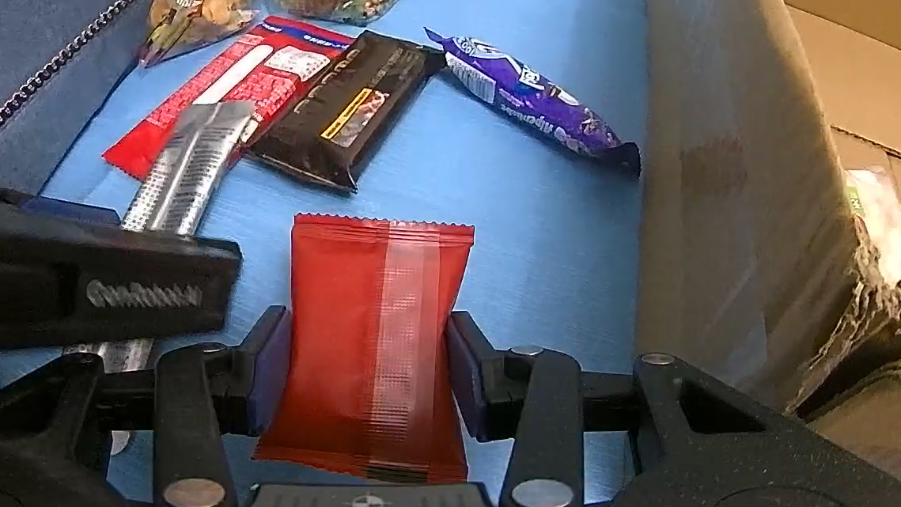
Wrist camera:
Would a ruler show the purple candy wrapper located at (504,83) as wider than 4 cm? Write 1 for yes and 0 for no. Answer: 0
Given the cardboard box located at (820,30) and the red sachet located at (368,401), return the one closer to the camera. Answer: The red sachet
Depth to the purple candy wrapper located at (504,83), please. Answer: ~27.1 cm
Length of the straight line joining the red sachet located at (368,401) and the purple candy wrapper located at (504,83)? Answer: ~18.0 cm
